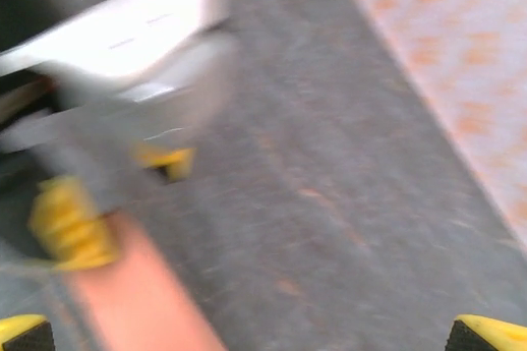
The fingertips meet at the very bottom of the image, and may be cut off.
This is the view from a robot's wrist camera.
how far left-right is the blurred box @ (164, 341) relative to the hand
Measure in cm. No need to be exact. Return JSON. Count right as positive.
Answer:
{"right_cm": -4}
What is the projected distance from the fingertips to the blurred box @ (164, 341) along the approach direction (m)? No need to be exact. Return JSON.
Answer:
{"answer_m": 0.08}
